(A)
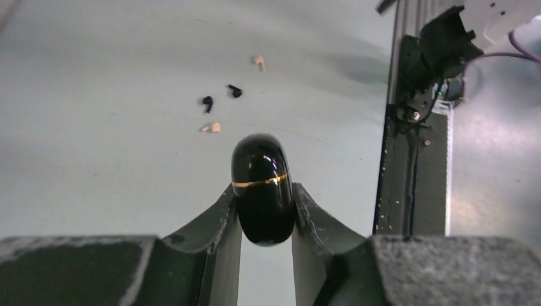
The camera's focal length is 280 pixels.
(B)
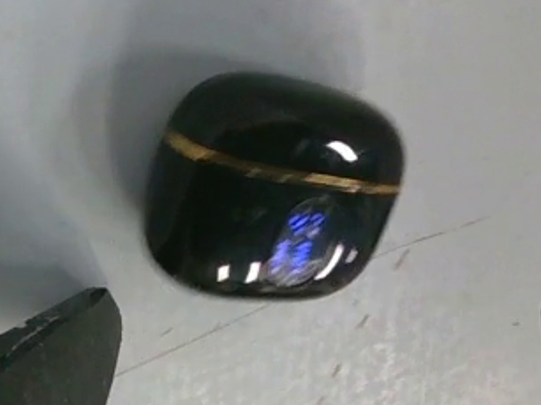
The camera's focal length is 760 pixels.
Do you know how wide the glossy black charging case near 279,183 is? 4.9 centimeters wide.
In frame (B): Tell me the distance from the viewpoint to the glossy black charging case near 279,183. It's 13.6 centimeters away.
